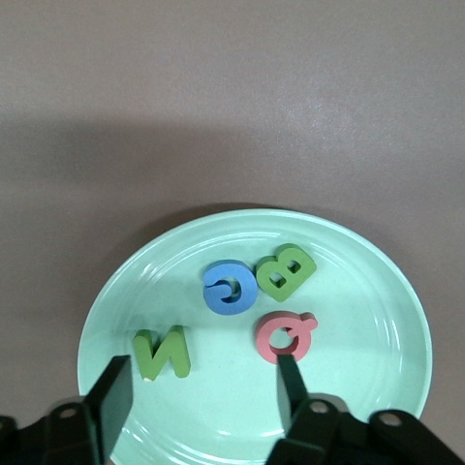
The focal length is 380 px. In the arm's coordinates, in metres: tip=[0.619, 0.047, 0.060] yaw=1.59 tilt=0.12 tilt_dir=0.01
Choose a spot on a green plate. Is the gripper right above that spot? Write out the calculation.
Green plate: at (216, 416)
Going straight down, the gripper lands at: (208, 313)
Gap right in the image ≈ 0.003 m
Gap up in the image ≈ -0.071 m
Image right, in the arm's axes = (cos(yaw), sin(yaw)) = (cos(1.59), sin(1.59)) = (-0.019, 1.000)
Image up, in the arm's axes = (-sin(yaw), cos(yaw)) = (-1.000, -0.019)
Move = gap right · image right + gap up · image up = 0.003 · (-0.019, 1.000) + (-0.071) · (-1.000, -0.019) = (0.071, 0.004) m
Target = tip + move = (0.619, 0.047) + (0.071, 0.004) = (0.690, 0.051) m
Distance to move = √(0.071² + 0.004²) = 0.071 m
Lined up (within 0.02 m)? 0.071 ≥ 0.02, so no
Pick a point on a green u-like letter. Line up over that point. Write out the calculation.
Green u-like letter: at (172, 349)
Going straight down, the gripper lands at: (208, 313)
Gap right in the image ≈ -0.021 m
Gap up in the image ≈ -0.020 m
Image right, in the arm's axes = (cos(yaw), sin(yaw)) = (cos(1.59), sin(1.59)) = (-0.019, 1.000)
Image up, in the arm's axes = (-sin(yaw), cos(yaw)) = (-1.000, -0.019)
Move = gap right · image right + gap up · image up = -0.021 · (-0.019, 1.000) + (-0.020) · (-1.000, -0.019) = (0.020, -0.021) m
Target = tip + move = (0.619, 0.047) + (0.020, -0.021) = (0.639, 0.026) m
Distance to move = √(0.020² + (-0.021)²) = 0.029 m
Already lined up (within 0.02 m)? 0.029 ≥ 0.02, so no
